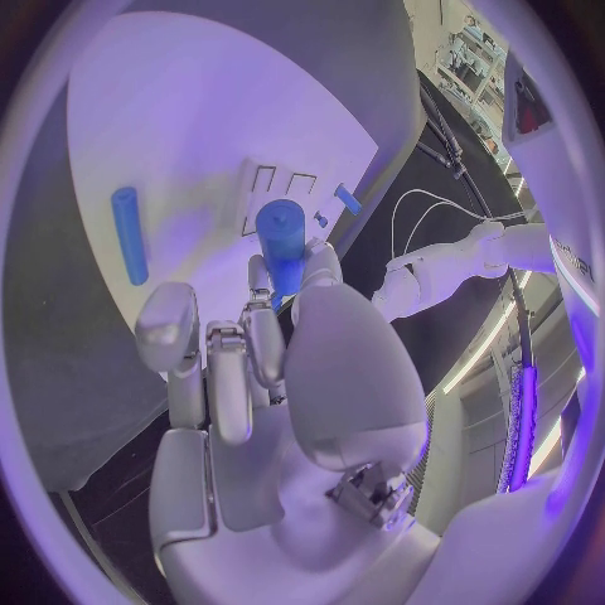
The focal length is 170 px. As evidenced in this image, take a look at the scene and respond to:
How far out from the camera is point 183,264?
126 millimetres

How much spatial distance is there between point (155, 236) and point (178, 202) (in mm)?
24

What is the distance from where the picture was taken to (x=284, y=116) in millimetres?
101

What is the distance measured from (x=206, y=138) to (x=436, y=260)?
0.42 m

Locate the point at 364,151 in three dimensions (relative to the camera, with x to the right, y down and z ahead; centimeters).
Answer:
(11.5, -20.0, 22.9)

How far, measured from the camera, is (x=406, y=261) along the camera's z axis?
0.33 meters

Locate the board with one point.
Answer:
(189, 112)

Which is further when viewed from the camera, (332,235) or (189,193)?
(332,235)

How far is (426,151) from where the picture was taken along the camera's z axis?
0.44m

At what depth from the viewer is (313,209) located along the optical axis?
23.2 cm

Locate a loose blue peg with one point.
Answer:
(126, 235)

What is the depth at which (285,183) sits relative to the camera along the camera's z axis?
0.15 metres

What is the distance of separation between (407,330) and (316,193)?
3.388ft

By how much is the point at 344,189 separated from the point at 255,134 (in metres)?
0.17

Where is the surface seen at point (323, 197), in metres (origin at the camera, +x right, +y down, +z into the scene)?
(0.040, -0.123, 0.230)

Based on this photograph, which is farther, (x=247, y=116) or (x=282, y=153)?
(x=282, y=153)

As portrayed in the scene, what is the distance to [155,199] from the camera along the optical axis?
7.4cm

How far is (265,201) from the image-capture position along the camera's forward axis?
140 mm

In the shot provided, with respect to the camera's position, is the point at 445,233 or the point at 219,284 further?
the point at 445,233
